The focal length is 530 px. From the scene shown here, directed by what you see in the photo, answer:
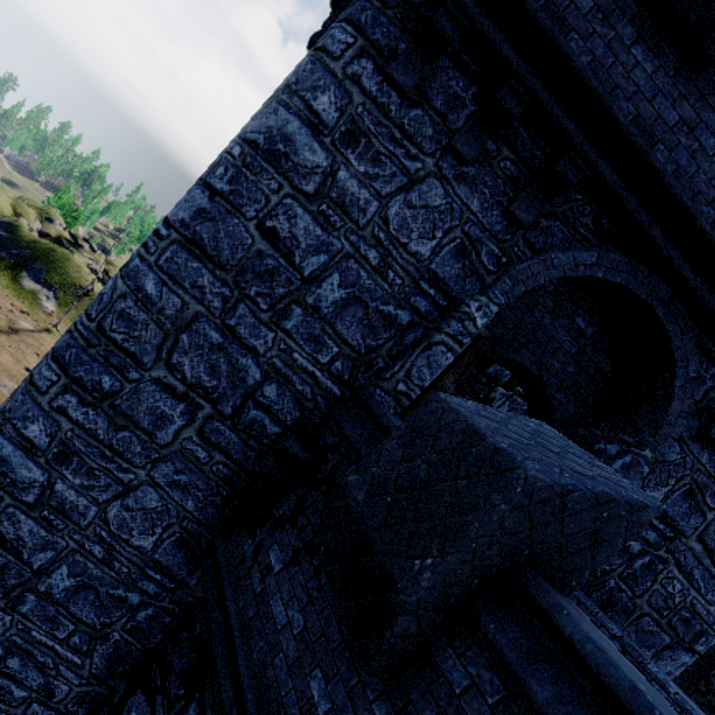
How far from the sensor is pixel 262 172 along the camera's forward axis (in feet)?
18.9

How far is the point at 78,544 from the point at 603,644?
5.73 metres

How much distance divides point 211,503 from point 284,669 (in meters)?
2.45

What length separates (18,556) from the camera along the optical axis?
6035 mm

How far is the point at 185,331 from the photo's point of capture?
5.92m

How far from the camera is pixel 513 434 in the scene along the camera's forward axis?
4312 millimetres

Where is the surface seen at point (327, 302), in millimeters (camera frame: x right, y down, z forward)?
(-383, -642, 6177)

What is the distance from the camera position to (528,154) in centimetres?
630

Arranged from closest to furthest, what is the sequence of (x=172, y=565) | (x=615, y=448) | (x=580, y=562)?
(x=580, y=562)
(x=172, y=565)
(x=615, y=448)

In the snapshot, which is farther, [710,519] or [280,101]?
[710,519]

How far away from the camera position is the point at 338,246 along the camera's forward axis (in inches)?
239

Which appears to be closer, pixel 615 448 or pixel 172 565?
pixel 172 565

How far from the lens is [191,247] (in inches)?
227

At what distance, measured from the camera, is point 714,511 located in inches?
307

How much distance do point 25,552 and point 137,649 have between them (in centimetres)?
196

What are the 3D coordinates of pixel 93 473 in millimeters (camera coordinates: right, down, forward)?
(-3212, 1405, 6021)

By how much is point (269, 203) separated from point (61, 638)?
6097 millimetres

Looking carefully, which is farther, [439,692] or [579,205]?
[579,205]

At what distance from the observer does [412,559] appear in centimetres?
369

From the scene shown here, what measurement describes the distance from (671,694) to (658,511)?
3.52 meters

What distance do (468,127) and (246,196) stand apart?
254cm

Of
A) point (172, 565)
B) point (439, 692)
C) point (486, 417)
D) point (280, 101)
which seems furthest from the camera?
point (172, 565)

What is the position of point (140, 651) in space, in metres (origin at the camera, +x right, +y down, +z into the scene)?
(-2.89, 3.91, 6.60)
